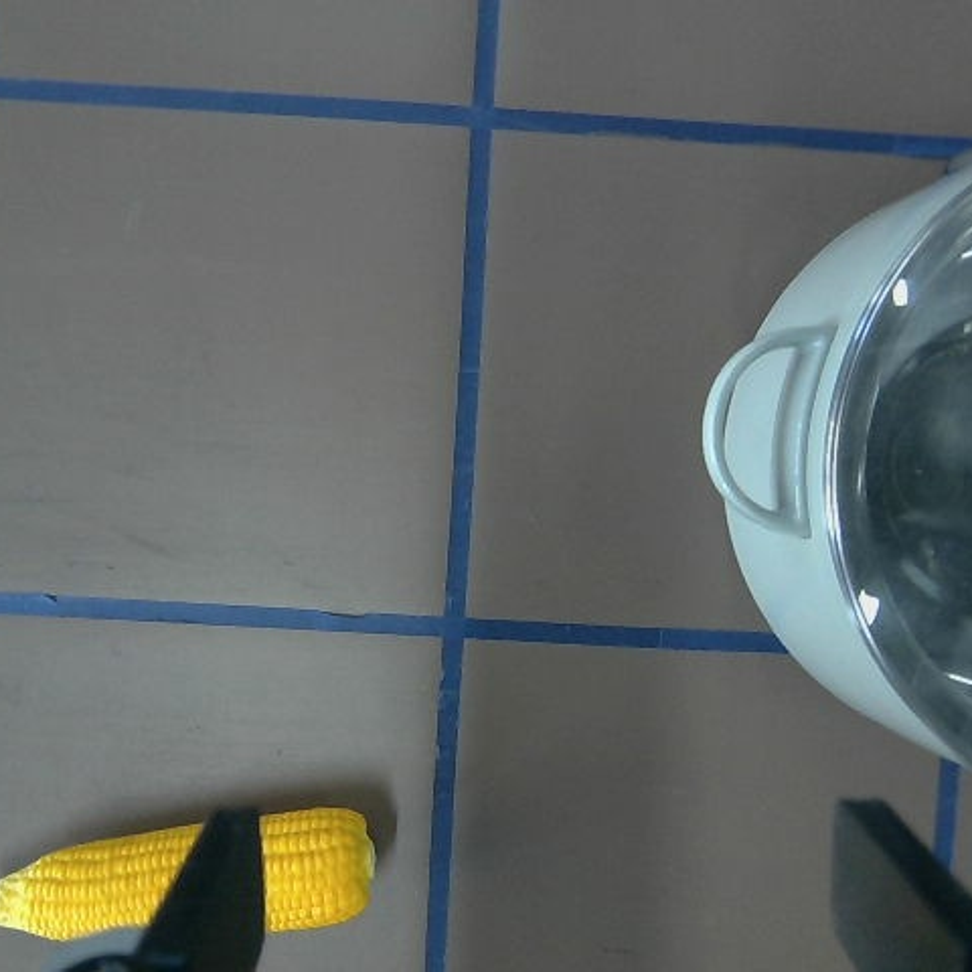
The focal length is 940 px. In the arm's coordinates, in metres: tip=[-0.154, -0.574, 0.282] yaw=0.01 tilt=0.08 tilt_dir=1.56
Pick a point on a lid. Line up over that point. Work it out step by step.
Lid: at (968, 434)
Going straight down, the gripper lands at: (493, 595)
Offset right in the image ≈ 0.202 m
Offset up in the image ≈ 0.071 m
Image right, in the arm's axes = (cos(yaw), sin(yaw)) = (cos(0.01), sin(0.01)) = (1.000, 0.010)
Image up, in the arm's axes = (-sin(yaw), cos(yaw)) = (-0.010, 1.000)
Move = offset right * image right + offset up * image up = 0.202 * (1.000, 0.010) + 0.071 * (-0.010, 1.000) = (0.201, 0.073) m
New position = tip + move = (-0.154, -0.574) + (0.201, 0.073) = (0.047, -0.501) m
Length of the move = sqrt(0.201^2 + 0.073^2) = 0.214 m
Lined up already (within 0.02 m)? 0.214 >= 0.02, so no
